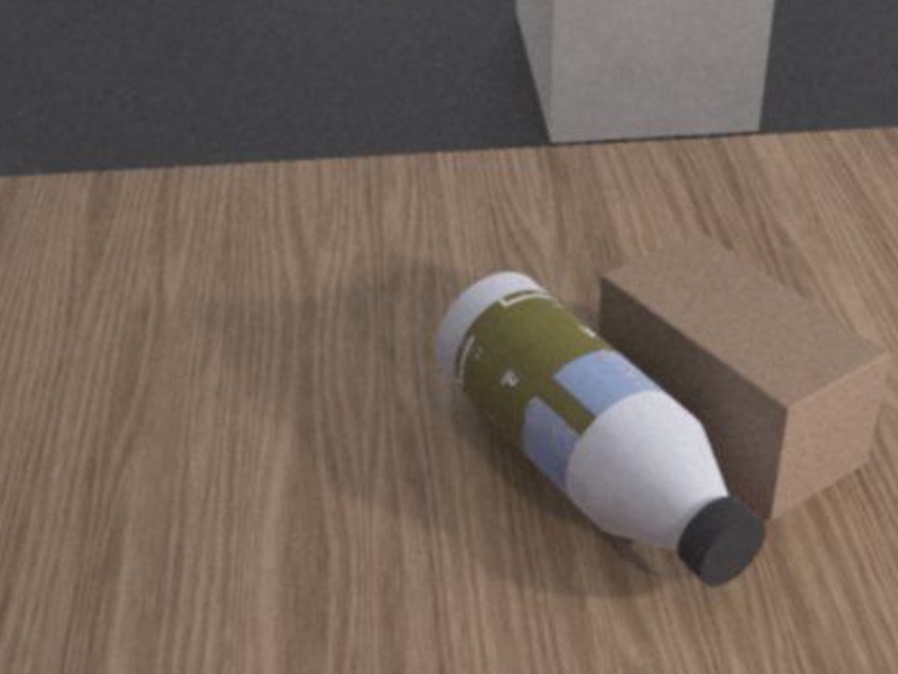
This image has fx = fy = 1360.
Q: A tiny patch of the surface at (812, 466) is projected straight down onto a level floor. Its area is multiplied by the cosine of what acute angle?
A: 90°
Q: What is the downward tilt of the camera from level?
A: 38°
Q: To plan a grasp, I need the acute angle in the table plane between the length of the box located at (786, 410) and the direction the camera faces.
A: 33°
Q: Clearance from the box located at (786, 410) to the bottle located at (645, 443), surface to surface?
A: 0.9 cm
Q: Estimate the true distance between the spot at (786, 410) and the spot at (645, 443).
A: 5.3 cm
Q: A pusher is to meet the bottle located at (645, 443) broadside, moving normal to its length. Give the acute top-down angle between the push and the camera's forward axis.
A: 58°
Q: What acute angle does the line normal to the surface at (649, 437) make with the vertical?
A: 26°
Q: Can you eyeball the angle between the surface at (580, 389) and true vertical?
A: 68°
